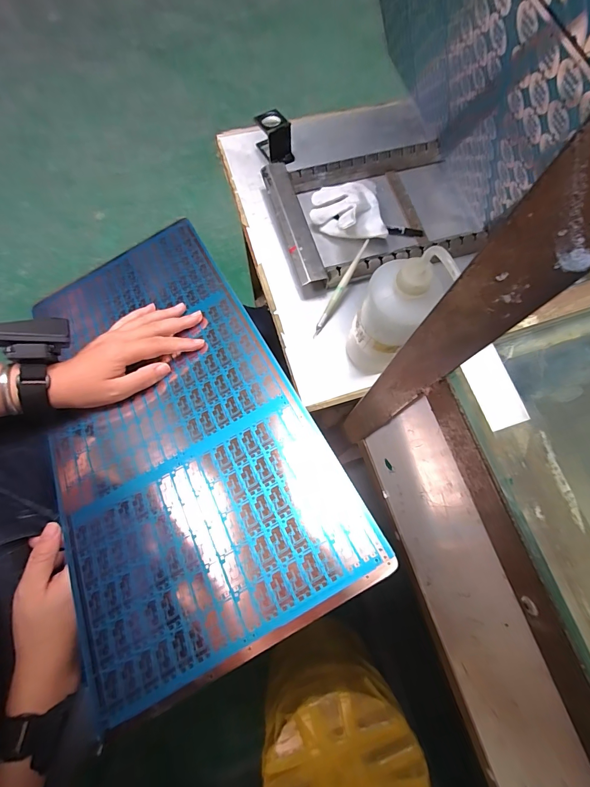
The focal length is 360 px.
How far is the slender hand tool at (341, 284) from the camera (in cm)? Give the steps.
Edge pixels: (368, 239), (314, 337)
Physical size across the view ≈ 14.9 cm
Size in pixels = sqrt((368 - 314)^2 + (337 - 239)^2) = 112 px
Depth = focal length * physical size / size in pixels = 360 * 14.9 / 112 = 47.9 cm
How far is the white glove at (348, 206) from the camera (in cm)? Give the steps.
Edge pixels: (309, 216), (381, 216)
Physical size across the view ≈ 10.3 cm
Size in pixels = 381 - 309 = 72 px
Depth = focal length * physical size / size in pixels = 360 * 10.3 / 72 = 51.5 cm
